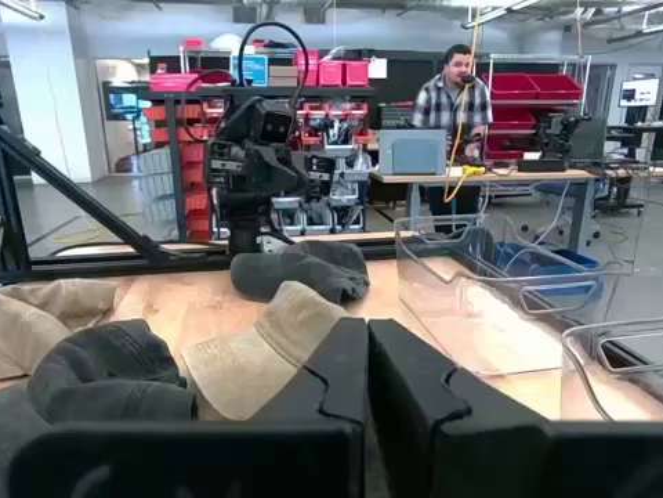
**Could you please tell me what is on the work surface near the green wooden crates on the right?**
The containers on the right are actually clear bins with wire-like rims, not green wooden crates.

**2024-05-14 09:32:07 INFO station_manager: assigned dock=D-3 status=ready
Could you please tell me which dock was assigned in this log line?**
The assigned dock is D-3.

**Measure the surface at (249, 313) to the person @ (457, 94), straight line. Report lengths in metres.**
roughly 2.54 m

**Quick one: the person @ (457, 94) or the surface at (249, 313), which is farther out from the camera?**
That would be the person @ (457, 94).

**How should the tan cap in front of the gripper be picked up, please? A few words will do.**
Gently pinch the brim's edge.

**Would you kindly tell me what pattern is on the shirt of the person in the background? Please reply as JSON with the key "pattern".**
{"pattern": "plaid"}

